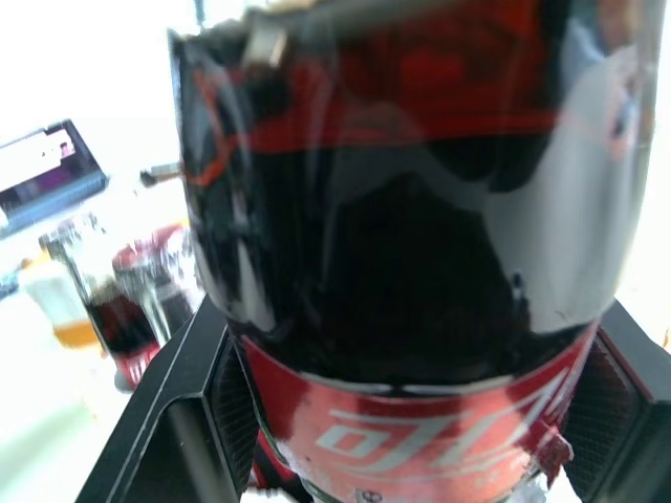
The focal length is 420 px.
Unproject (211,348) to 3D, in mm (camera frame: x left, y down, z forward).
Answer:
(19, 15, 64)

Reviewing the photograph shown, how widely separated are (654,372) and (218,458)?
0.210 feet

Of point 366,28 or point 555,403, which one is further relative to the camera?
point 555,403

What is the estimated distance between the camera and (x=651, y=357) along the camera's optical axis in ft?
0.190

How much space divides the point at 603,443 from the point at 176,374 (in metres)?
0.065

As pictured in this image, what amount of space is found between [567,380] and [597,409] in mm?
11

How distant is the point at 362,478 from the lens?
0.060 metres

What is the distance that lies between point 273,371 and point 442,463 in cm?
2.7

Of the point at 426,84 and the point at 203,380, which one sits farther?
the point at 203,380

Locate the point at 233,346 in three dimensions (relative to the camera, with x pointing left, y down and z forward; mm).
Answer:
(15, 15, 64)

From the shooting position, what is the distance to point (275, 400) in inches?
2.39

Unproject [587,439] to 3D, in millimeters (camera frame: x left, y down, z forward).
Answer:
(-40, 29, 63)

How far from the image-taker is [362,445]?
5.7cm

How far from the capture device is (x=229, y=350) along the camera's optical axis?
0.211 feet

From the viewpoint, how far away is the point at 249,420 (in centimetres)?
6.8

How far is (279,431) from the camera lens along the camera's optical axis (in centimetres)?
6.5

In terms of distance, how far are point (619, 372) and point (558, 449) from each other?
0.015 metres

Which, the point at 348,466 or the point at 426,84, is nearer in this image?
the point at 426,84

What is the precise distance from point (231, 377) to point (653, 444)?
0.199 feet

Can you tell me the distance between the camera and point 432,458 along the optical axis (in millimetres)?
56

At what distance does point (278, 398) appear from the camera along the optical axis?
0.196 ft
